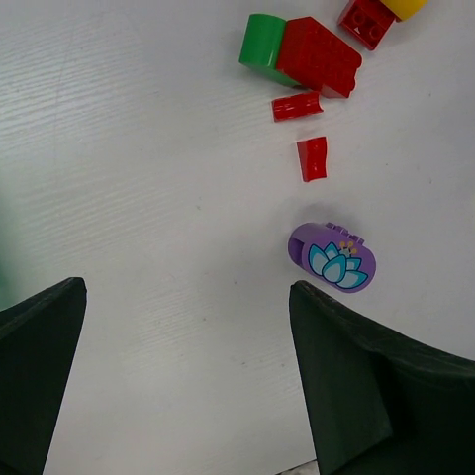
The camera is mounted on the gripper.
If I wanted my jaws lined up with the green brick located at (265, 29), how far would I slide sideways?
Right 4.8 centimeters

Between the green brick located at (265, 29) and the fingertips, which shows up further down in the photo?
The fingertips

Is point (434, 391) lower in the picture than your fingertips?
Yes

